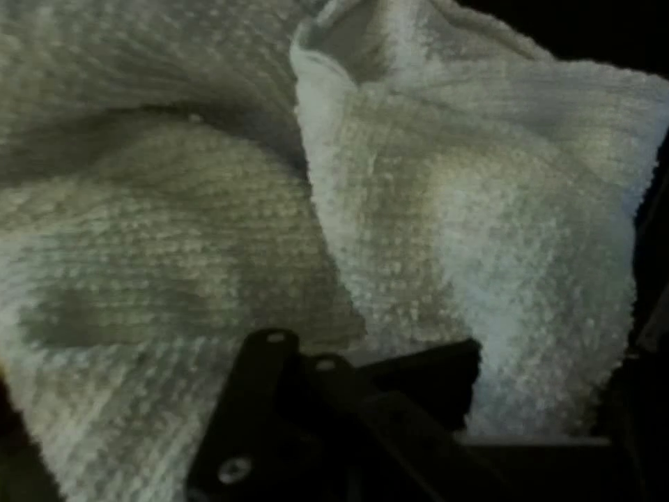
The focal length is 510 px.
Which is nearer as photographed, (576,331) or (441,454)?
(441,454)

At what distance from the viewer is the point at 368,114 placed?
5.01 inches

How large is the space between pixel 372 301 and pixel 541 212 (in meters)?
0.049

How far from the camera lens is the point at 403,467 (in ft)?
0.258

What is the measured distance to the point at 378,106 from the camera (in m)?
0.127

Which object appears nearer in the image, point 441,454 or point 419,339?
point 441,454

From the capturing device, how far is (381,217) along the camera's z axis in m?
0.131

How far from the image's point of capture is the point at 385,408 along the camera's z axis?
9.3cm

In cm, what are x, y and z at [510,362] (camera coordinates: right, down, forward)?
(4.2, 2.7, 11.9)

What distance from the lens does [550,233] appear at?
0.116 meters

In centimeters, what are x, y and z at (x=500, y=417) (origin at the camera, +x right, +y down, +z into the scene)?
(4.0, 4.0, 12.0)

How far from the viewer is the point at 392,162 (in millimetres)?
129

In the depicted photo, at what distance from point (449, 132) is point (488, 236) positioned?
2.9cm

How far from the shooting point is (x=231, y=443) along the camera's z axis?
0.091m

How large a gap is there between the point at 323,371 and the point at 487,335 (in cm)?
4.2

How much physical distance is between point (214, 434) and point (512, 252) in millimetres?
76

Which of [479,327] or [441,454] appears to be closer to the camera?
[441,454]

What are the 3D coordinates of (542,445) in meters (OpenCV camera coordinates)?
(0.037, 0.035, 0.088)

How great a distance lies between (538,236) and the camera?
11.7 centimetres

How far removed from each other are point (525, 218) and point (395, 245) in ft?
0.109
